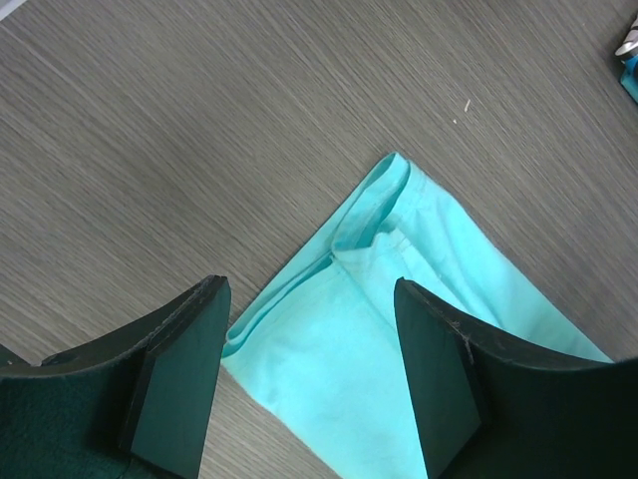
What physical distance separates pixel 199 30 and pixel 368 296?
0.211 metres

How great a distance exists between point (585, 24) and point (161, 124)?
366mm

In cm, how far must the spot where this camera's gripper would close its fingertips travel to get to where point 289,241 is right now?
12.0

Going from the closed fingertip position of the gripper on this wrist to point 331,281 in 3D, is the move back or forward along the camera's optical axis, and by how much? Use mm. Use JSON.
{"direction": "forward", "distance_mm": 121}

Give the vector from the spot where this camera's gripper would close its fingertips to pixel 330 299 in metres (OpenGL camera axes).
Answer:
(0.011, -0.022, -0.121)

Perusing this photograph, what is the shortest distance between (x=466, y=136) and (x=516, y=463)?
0.921 ft

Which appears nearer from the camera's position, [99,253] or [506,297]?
[99,253]

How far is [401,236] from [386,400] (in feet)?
0.395

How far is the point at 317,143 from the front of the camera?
273mm

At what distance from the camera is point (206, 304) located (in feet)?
0.390

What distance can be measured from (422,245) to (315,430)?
152mm

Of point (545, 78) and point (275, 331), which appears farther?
point (545, 78)

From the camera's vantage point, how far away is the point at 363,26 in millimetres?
283

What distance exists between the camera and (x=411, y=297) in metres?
0.126

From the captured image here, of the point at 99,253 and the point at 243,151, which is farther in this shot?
the point at 243,151

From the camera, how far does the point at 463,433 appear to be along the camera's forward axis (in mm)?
82

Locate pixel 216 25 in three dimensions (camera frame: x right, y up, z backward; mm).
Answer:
(-68, 142, -255)

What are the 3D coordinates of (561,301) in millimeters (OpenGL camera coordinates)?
(207, -51, -332)

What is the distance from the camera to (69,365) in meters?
0.066

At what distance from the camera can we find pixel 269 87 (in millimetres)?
264

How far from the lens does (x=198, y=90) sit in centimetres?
25.1

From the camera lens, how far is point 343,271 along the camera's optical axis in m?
0.273

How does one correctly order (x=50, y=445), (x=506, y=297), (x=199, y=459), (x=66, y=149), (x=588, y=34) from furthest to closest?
(x=588, y=34)
(x=506, y=297)
(x=66, y=149)
(x=199, y=459)
(x=50, y=445)

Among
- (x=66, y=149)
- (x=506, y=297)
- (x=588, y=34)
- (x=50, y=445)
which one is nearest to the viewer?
(x=50, y=445)

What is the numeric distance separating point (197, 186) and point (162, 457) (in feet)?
0.622

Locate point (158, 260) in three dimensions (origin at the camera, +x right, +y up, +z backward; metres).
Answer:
(-0.101, -0.012, -0.244)

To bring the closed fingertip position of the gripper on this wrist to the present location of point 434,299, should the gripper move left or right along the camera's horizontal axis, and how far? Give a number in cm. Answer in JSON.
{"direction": "right", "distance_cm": 3.7}
